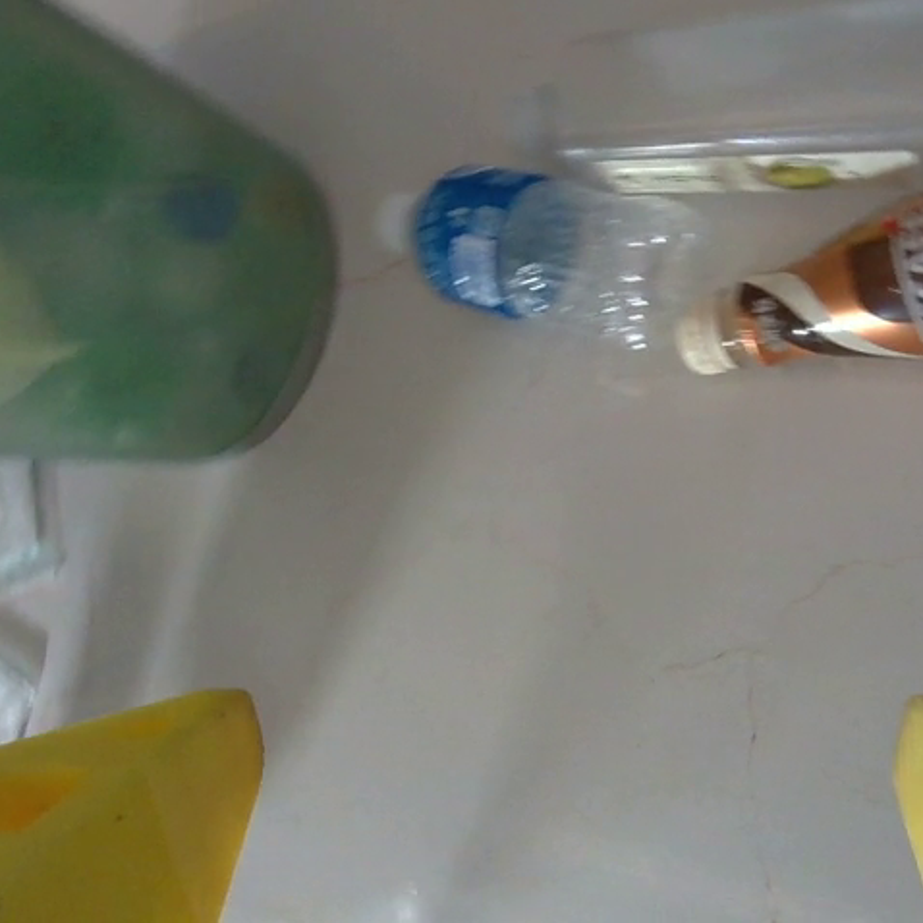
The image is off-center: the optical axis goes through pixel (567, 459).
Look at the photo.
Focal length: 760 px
Input: hey, could you tell me where the blue label is compared to the gripper's fingertips? i'd like x, y, z in millimeters, with the camera's axes being x right, y down, z forward.
Output: -46, -137, 228
